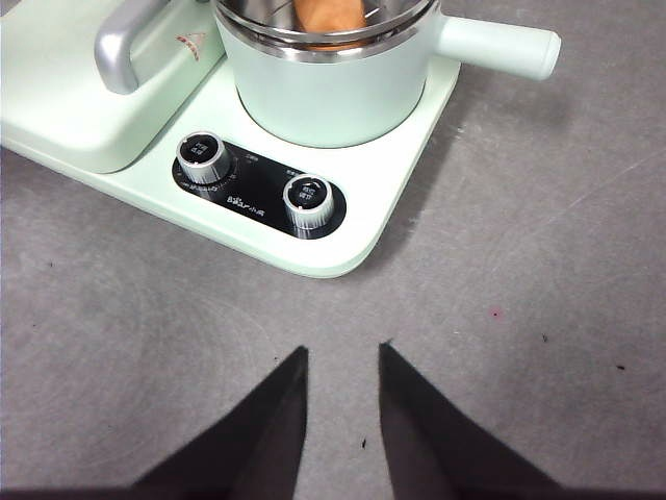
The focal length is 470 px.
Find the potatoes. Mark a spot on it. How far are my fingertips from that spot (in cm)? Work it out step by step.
Where the fingertips would meet: pixel (345, 361), depth ~ 12.3 cm
Potatoes: pixel (331, 16), depth ~ 31.0 cm
Ahead = object depth - fingertip depth = 31.0 - 12.3 = 18.7 cm
Right of the fingertips ~ -0.7 cm
Down from the fingertips ~ -18.3 cm
Distance = sqrt(ahead**2 + right**2 + down**2) = sqrt(18.7**2 + (-0.7)**2 + (-18.3)**2) = 26.2 cm
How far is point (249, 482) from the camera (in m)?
0.070
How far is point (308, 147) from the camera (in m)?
0.355
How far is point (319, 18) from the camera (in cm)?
31.1
